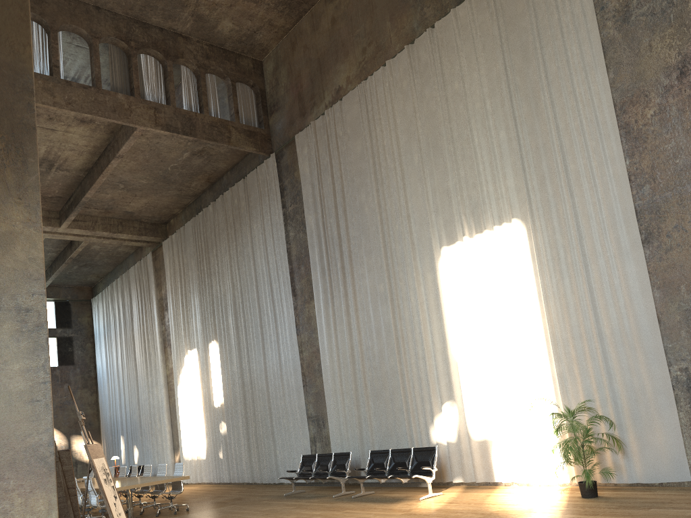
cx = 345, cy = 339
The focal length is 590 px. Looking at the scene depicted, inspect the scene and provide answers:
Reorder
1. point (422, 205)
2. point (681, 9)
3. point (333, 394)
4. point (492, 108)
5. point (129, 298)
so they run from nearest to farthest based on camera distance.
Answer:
1. point (681, 9)
2. point (492, 108)
3. point (422, 205)
4. point (333, 394)
5. point (129, 298)

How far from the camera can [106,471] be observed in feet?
18.8

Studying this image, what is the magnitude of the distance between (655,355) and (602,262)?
1.54 meters

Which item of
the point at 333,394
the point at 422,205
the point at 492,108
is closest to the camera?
the point at 492,108

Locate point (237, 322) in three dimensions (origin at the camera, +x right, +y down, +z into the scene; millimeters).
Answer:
(-3146, -480, 17335)

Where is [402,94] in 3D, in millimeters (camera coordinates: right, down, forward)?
(1150, -4930, 11957)

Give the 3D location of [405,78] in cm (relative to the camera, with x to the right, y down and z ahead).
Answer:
(120, -524, 1191)

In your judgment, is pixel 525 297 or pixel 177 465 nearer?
pixel 525 297

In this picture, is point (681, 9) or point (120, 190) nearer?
point (681, 9)

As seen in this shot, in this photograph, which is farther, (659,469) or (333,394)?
(333,394)

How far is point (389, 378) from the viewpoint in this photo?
12.4 metres

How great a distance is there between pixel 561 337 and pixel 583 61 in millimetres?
4192

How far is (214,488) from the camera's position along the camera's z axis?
17405 mm

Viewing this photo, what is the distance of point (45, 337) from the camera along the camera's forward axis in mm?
5263

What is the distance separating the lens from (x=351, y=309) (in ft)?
43.7

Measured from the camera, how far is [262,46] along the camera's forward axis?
15.8m

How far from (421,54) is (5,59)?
26.9 feet

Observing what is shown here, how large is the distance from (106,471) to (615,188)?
771cm

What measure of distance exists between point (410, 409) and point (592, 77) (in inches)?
257

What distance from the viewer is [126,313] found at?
2450 centimetres

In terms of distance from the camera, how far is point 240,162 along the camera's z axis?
17409mm

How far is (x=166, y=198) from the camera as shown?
1940 cm

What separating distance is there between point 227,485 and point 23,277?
13709mm
